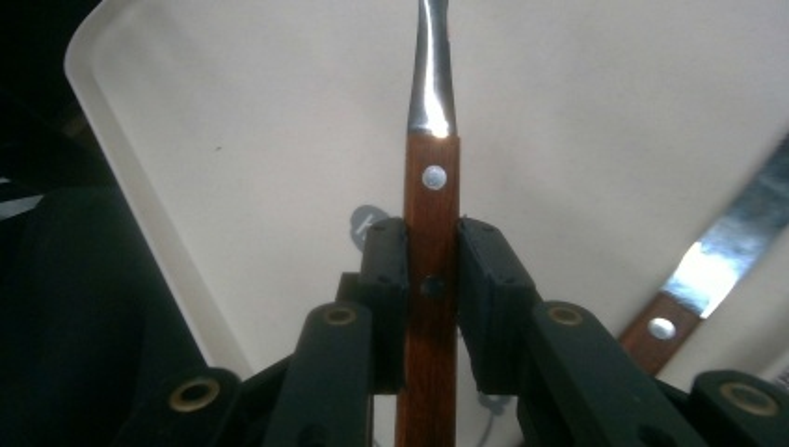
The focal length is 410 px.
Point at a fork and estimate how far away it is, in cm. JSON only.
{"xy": [428, 231], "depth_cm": 9.2}
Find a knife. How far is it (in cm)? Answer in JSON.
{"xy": [715, 256], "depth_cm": 12.3}
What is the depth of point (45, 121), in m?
0.38
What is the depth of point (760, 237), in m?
0.12
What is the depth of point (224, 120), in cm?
21.5
